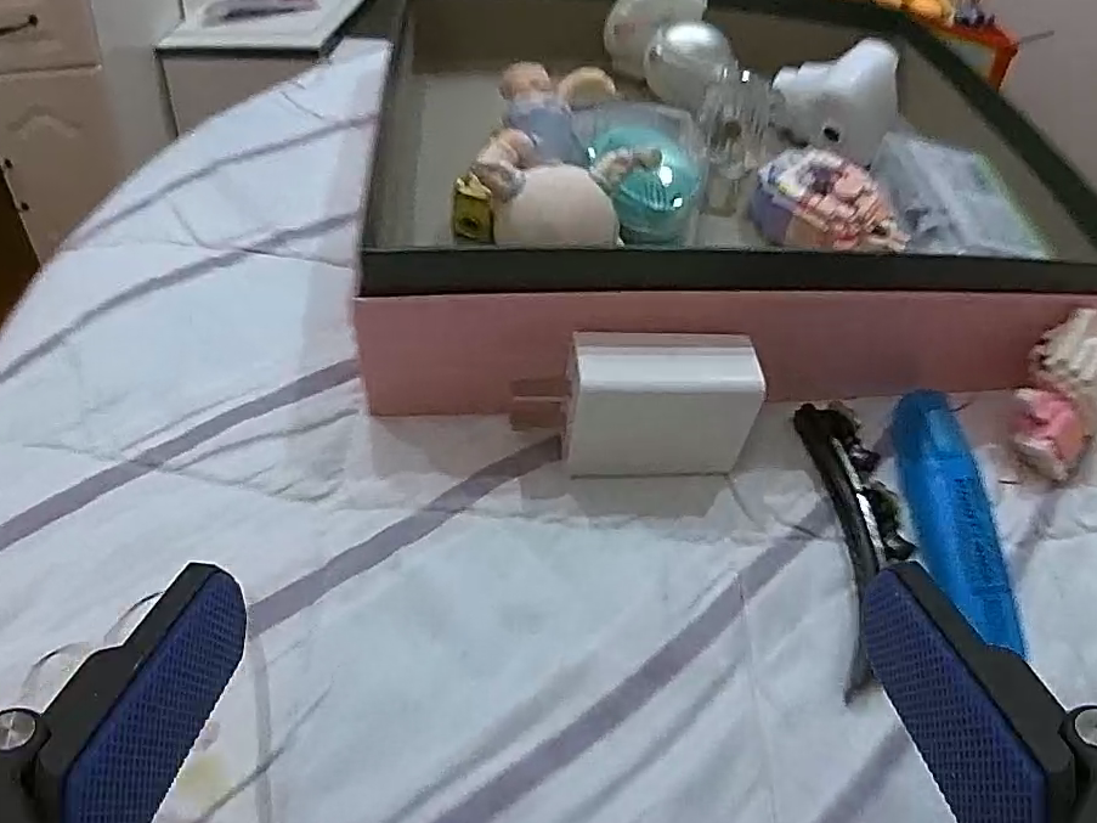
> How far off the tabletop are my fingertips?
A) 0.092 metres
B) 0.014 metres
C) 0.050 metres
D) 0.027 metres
C
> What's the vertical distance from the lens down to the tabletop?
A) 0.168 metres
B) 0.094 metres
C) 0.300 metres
A
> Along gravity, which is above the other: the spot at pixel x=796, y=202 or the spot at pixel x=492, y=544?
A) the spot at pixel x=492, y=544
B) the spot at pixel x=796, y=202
B
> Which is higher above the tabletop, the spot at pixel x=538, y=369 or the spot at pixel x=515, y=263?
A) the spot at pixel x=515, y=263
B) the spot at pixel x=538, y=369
A
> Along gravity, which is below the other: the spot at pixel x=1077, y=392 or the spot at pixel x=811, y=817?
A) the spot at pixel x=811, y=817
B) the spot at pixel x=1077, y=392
A
